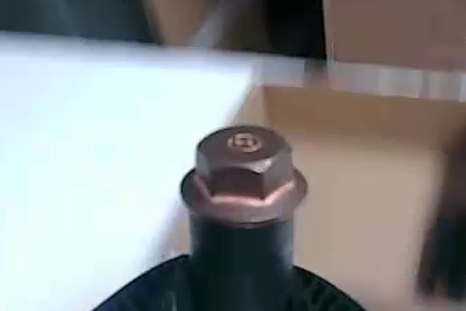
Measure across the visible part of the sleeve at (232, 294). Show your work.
Real size ≈ 2.1 cm
Opposite edges: (190, 294), (292, 294)
Size in pixels = 292 - 190 = 102 px
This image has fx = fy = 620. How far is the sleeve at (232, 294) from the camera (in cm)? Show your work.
Depth = focal length × real size / size in pixels = 620 × 2.1 / 102 = 12.8 cm
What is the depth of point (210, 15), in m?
1.442
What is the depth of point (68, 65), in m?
0.552
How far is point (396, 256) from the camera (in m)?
0.350
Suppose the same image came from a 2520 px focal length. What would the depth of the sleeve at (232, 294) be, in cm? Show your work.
Depth = focal length × real size / size in pixels = 2520 × 2.1 / 102 = 51.9 cm
